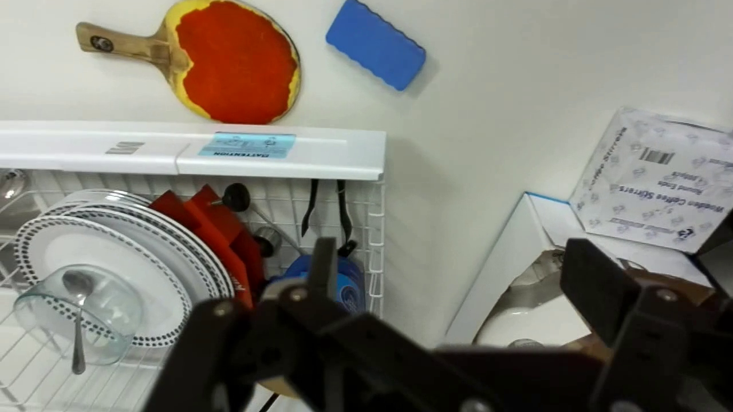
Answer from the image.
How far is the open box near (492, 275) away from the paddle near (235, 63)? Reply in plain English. Best guess: 45.2 cm.
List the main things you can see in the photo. There is a paddle, a blue block, a white wire dish rack holding plates, a glass bowl with a spoon, some boxes, and parts of a black gripper.
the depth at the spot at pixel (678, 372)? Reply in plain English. Approximately 8.1 cm.
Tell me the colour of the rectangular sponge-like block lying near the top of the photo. The block is blue.
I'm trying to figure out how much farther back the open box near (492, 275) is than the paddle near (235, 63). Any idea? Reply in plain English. Something like 12.3 cm.
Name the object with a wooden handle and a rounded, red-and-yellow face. A table tennis paddle.
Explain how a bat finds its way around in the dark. Many bats make high-pitched calls and listen for the echoes that bounce back from things around them.
